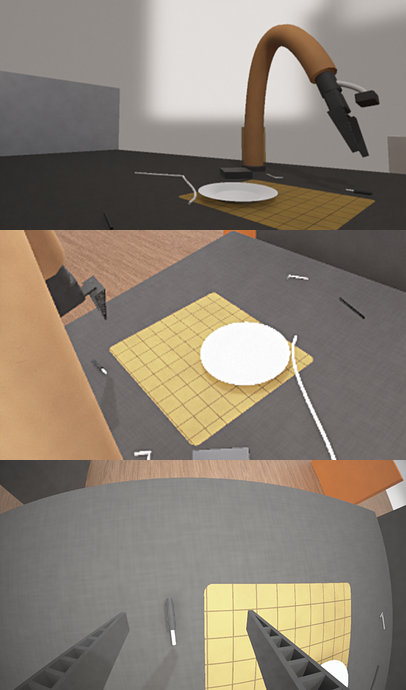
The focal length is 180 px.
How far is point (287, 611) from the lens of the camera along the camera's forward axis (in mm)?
235

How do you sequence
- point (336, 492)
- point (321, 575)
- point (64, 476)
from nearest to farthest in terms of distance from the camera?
point (321, 575)
point (64, 476)
point (336, 492)

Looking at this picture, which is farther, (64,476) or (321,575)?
(64,476)

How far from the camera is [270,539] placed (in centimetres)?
24.4

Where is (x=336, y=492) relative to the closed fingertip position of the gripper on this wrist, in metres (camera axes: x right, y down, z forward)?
(1.380, -0.870, 1.269)

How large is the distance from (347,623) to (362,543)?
0.646 feet

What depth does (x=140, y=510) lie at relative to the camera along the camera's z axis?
0.691 ft

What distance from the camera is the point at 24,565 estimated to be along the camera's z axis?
16.5cm

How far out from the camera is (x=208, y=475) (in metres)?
1.260

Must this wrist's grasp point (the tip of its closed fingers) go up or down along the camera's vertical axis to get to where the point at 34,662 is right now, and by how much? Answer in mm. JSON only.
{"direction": "down", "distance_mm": 88}

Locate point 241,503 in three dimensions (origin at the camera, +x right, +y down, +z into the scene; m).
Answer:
(0.055, -0.101, 0.242)

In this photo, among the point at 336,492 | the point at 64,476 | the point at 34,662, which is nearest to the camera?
the point at 34,662

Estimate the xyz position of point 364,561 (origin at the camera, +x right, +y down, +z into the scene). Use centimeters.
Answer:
(36.8, -3.2, 30.0)

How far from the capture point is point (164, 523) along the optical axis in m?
0.215

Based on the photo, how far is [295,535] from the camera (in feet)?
0.842

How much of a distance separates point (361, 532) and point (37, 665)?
663 millimetres

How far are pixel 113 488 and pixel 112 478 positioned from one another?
3.951ft

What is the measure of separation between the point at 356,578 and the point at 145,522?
1.316 ft

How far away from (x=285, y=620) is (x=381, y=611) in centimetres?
35.5

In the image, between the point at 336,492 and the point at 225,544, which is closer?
the point at 225,544

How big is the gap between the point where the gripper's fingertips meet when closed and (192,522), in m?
0.145

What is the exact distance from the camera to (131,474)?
113.6 centimetres

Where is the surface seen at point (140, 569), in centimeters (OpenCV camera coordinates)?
(-7.1, -0.6, 20.2)

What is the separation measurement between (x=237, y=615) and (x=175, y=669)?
3.92 inches

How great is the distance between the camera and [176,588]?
20.8cm

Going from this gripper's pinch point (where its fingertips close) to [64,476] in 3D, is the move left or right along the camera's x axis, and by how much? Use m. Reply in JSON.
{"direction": "left", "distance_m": 0.778}

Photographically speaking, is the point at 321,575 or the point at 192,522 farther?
the point at 321,575
